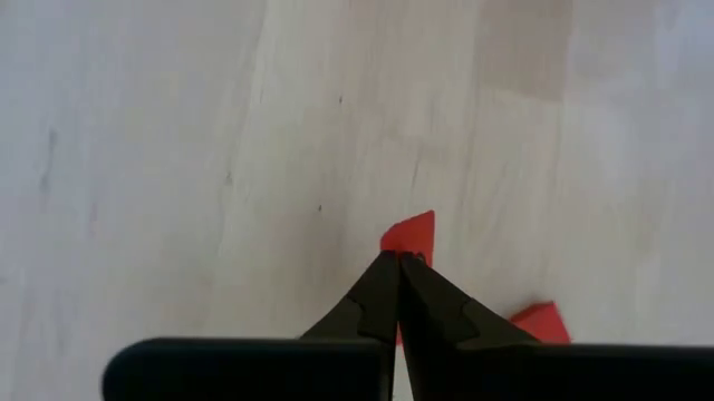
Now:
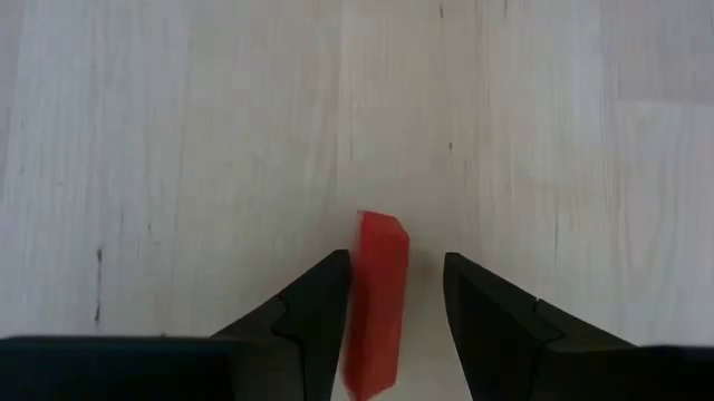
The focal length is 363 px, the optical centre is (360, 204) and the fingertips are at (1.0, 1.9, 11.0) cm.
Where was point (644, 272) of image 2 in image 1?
[481, 220]
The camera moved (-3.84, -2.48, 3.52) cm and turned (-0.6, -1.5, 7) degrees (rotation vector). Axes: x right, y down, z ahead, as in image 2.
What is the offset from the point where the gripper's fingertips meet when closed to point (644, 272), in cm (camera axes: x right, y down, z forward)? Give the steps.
In image 1: (481, 220)
Lens distortion: small
Without the rotation = (481, 220) rotated by (0.6, 1.5, -7) degrees = (492, 201)
Shift in x = 492 − 644 = -152 px
Pixels from centre = 492 − 360 = 132 px
Depth = (focal length × move right − pixels from centre × move ahead) ÷ shift = (363 × (-3.84) − 132 × 3.52) ÷ (-152) = (-1393.92 − 464.64) ÷ (-152) = -1858.56 ÷ (-152) = 12.2 cm
Right of the camera ≈ 9.7 cm
Down from the camera ≈ 2.3 cm
Offset = (right, down, depth) − fingertips = (9.7, 2.3, 12.2) − (1.0, 1.9, 11.0) = (8.7, 0.4, 1.2) cm
Is that point where the fingertips would close? no
